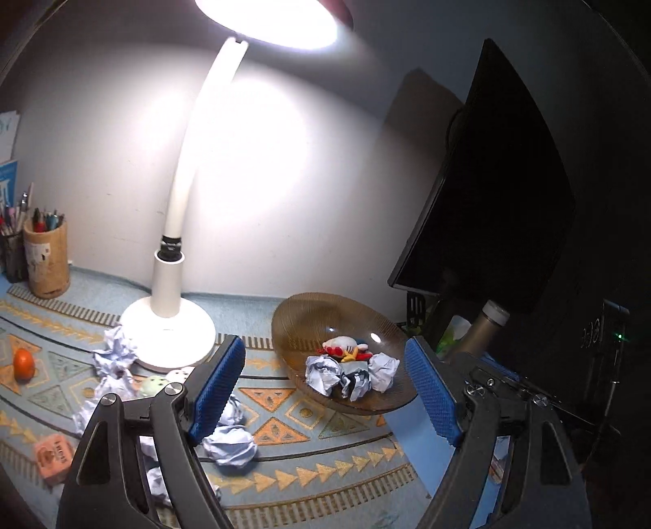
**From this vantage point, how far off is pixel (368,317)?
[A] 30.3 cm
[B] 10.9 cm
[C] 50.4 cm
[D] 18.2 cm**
[C] 50.4 cm

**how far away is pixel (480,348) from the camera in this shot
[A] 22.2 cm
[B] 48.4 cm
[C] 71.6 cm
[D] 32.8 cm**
[B] 48.4 cm

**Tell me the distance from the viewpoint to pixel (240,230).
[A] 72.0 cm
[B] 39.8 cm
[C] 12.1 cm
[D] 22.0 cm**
[B] 39.8 cm

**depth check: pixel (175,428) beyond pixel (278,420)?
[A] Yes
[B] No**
[B] No

